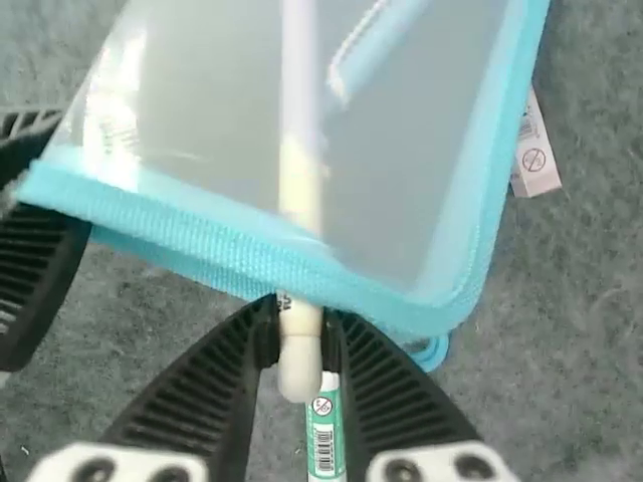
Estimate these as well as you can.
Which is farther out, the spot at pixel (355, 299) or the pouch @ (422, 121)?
pouch @ (422, 121)
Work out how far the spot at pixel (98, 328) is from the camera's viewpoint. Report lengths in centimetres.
23.2
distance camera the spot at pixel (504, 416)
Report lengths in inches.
9.3
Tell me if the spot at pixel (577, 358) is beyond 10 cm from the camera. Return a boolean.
true
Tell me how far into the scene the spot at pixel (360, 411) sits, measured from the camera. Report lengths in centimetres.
9.1
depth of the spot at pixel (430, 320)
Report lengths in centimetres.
15.1
